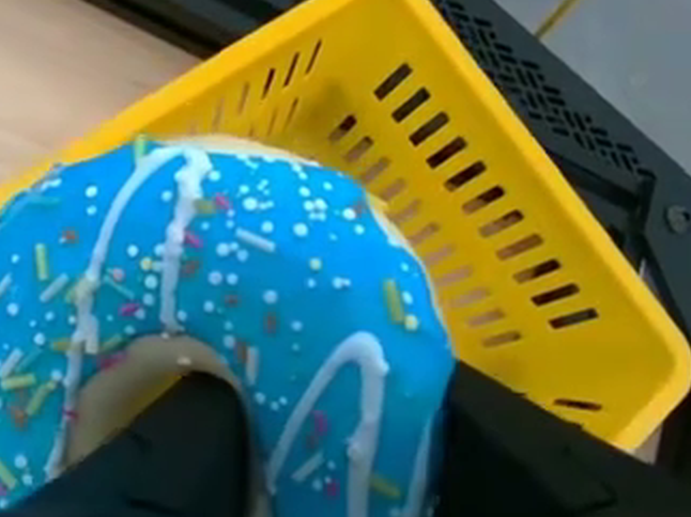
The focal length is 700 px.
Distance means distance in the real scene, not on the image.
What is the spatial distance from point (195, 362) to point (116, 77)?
126mm

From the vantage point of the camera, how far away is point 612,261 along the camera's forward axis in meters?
0.16

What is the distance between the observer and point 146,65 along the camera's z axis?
7.42 inches

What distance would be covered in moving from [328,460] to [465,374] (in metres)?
0.02

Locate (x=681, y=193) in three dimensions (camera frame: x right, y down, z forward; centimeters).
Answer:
(9.7, -1.9, 21.6)

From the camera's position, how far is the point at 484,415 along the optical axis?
8.2 cm

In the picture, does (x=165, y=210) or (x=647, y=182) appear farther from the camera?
(x=647, y=182)

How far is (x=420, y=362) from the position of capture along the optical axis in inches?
3.43

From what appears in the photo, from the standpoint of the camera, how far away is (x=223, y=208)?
8.6 cm

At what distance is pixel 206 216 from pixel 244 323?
0.01 meters

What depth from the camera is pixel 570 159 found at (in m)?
0.21

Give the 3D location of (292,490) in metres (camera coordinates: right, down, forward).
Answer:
(-0.007, 0.028, 0.084)

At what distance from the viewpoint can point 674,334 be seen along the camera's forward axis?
0.17m

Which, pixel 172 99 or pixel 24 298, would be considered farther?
pixel 172 99

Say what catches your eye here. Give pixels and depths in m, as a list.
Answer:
- blue donut (191, 345): 0.085 m
- yellow basket (514, 227): 0.170 m

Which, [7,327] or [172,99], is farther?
[172,99]

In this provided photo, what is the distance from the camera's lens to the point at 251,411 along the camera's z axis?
0.277 feet
